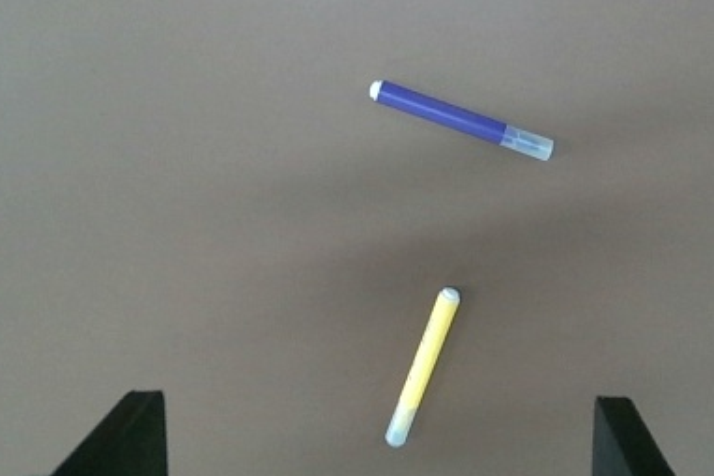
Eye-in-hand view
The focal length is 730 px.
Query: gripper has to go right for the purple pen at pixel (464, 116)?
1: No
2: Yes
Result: 2
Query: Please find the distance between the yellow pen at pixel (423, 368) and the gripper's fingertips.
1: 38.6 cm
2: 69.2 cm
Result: 1
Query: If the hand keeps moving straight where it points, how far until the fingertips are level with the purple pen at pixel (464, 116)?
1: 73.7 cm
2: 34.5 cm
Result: 2
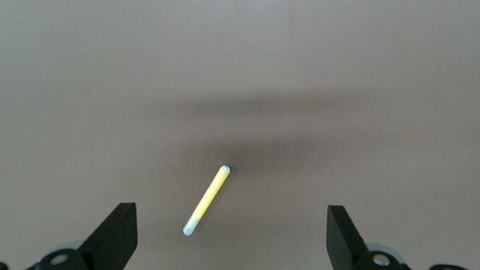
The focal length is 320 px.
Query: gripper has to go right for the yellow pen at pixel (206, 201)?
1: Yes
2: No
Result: 2
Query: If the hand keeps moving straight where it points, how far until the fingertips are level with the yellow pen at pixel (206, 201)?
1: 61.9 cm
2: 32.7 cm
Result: 2
